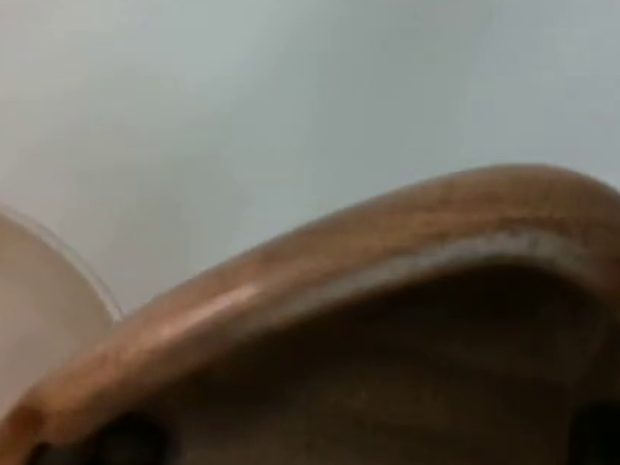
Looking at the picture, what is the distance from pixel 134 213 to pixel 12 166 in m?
0.056

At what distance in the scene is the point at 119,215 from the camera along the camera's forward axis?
398 millimetres

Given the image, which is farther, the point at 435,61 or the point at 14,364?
the point at 435,61

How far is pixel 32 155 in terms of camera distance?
398 millimetres

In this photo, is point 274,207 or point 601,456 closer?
point 601,456

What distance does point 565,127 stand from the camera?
1.358 ft

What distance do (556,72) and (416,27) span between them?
0.222 ft

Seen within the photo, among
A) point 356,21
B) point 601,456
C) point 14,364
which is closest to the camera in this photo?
point 601,456

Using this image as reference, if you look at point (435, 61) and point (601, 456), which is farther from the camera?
point (435, 61)

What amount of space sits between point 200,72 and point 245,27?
1.14 inches

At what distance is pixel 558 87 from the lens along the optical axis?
0.416 meters

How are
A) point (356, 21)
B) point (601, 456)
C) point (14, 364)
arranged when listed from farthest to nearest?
point (356, 21) > point (14, 364) > point (601, 456)

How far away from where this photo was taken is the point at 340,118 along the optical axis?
40.8 cm

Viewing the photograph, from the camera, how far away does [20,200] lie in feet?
1.297

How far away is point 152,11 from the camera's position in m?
0.407

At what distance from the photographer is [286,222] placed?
0.401 m

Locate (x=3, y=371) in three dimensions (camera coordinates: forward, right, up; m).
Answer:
(0.379, -0.126, -0.057)

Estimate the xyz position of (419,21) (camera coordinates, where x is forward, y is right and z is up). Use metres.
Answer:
(0.415, 0.050, 0.097)

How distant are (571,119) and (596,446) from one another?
0.330 metres

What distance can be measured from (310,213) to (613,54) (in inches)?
6.27

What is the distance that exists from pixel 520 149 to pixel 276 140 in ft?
0.365

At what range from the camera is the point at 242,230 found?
0.400 metres

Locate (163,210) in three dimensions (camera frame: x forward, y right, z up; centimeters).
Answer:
(39.9, -6.4, 1.0)
